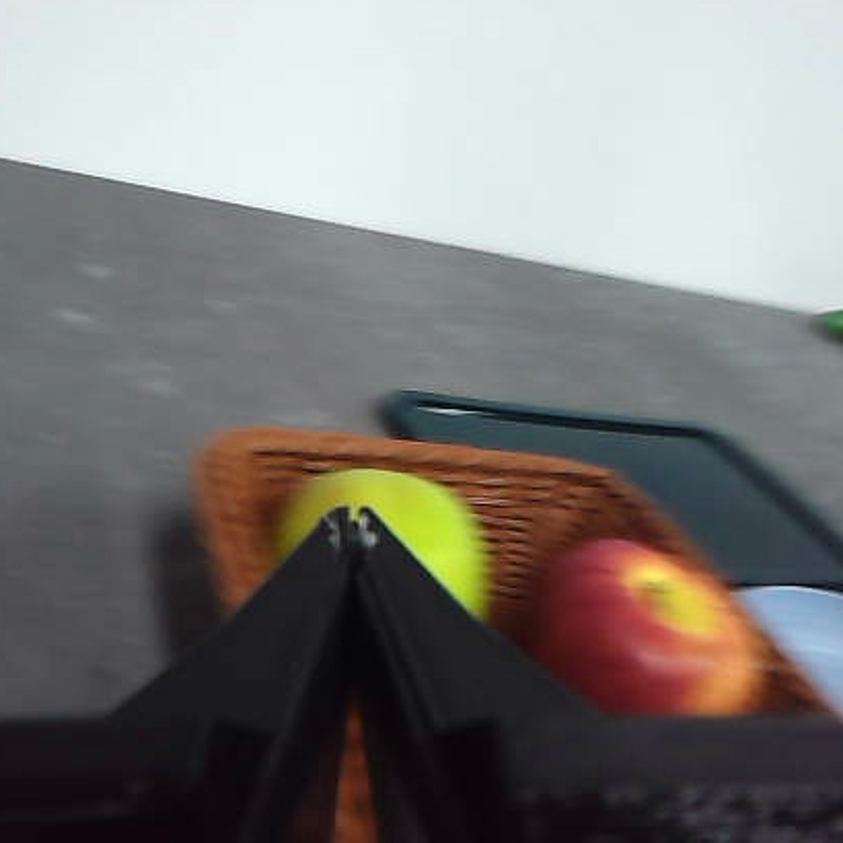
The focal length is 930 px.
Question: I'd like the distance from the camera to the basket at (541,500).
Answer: 0.392 m

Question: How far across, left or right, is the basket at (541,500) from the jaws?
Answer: 0.080 m right

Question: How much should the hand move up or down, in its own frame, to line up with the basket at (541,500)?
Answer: 0.125 m down

